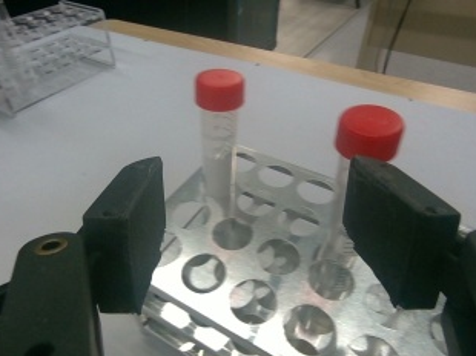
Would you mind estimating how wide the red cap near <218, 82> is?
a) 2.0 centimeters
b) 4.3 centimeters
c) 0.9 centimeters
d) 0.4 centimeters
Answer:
a)
